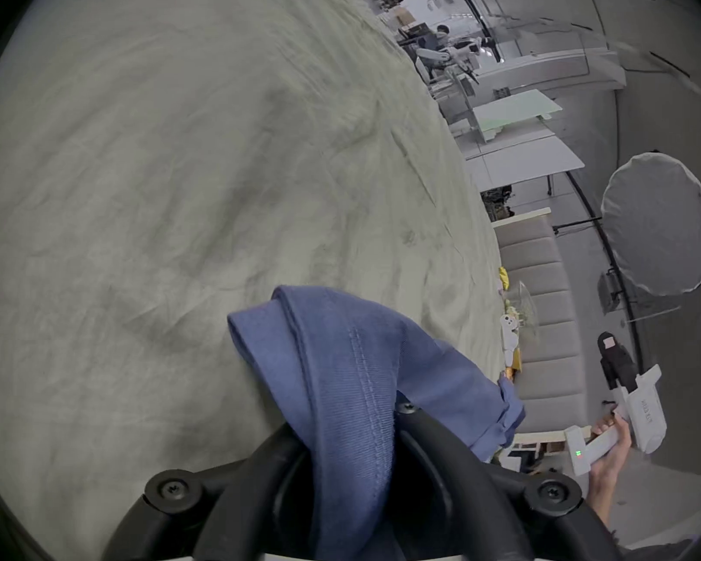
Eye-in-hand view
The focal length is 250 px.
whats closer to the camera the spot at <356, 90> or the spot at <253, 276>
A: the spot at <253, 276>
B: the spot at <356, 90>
A: the spot at <253, 276>
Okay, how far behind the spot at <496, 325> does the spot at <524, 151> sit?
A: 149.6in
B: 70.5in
B: 70.5in
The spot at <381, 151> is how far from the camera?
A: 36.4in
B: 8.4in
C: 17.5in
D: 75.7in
B: 8.4in
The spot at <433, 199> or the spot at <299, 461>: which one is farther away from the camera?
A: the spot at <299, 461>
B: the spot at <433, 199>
B: the spot at <433, 199>
